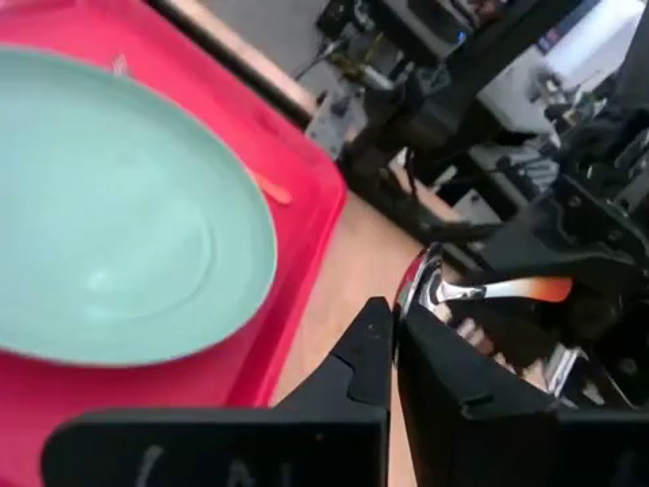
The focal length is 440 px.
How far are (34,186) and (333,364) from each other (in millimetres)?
297

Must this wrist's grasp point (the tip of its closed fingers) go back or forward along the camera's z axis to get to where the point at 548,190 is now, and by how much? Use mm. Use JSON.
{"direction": "forward", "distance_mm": 104}

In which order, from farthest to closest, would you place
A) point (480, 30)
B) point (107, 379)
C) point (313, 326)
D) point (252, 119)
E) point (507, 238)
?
point (252, 119)
point (480, 30)
point (313, 326)
point (107, 379)
point (507, 238)

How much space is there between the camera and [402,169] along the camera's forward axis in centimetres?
65.4

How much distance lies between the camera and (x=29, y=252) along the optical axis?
0.863 feet

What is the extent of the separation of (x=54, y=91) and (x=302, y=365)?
0.891ft

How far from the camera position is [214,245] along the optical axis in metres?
0.348

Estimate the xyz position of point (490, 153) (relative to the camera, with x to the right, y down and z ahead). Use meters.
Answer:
(0.333, -0.180, 0.865)

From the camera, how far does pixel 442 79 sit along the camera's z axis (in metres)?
0.480

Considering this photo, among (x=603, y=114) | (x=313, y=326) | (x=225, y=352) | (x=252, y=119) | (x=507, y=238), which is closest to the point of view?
(x=507, y=238)

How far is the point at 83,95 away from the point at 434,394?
14.44 inches

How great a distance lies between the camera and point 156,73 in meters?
0.462

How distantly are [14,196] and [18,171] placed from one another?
21mm

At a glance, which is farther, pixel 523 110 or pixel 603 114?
pixel 523 110

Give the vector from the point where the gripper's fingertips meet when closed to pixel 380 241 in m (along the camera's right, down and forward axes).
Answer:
(0.053, -0.023, 0.423)

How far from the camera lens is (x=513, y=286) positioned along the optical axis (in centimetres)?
19.0

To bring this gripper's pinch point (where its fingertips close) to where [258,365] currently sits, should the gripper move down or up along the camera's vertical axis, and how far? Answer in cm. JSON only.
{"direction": "down", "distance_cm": 6.2}

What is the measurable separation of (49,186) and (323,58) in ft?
10.967

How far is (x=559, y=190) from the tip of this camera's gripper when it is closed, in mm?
146

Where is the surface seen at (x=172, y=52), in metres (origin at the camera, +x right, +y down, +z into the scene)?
(-0.167, -0.211, 0.494)

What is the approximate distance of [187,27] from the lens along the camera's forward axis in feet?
1.789

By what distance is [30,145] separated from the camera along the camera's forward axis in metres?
0.305

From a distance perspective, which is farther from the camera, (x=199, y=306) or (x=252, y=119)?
(x=252, y=119)

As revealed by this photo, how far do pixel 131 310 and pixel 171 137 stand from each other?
0.166 m

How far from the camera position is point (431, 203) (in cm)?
68.3

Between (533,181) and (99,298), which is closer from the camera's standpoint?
(99,298)

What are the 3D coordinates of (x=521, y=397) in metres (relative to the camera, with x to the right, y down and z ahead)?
(0.027, 0.021, 0.059)
